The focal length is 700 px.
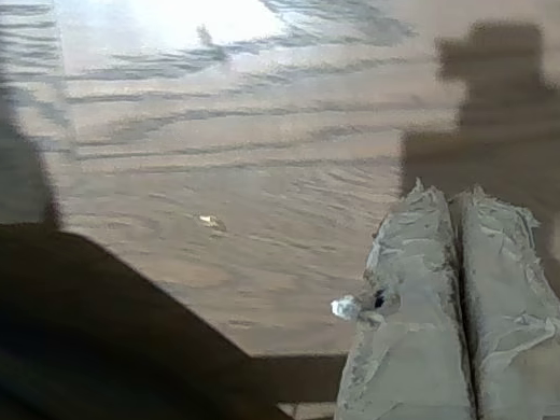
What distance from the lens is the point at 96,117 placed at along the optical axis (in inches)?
20.30

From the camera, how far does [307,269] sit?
540mm

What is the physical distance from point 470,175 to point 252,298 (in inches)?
7.58

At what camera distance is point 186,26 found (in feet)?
1.614

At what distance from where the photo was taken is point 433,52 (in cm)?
48.3

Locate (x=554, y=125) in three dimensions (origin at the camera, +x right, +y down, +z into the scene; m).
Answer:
(0.200, -0.063, 0.492)

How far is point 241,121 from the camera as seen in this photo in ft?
1.666

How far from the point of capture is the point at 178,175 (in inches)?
20.62

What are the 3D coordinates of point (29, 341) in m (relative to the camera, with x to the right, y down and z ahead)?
(-0.186, 0.101, 0.557)

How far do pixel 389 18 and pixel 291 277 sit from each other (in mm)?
204

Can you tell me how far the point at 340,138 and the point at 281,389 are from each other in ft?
0.707

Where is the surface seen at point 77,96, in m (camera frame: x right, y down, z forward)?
(-0.136, -0.077, 0.512)

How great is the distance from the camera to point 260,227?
531 mm

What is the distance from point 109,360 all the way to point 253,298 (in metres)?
0.121

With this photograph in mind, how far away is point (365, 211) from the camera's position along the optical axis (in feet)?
1.711

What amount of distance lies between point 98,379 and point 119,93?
0.681ft

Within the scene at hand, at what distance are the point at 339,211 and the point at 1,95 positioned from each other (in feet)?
0.803

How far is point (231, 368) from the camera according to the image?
0.571 m
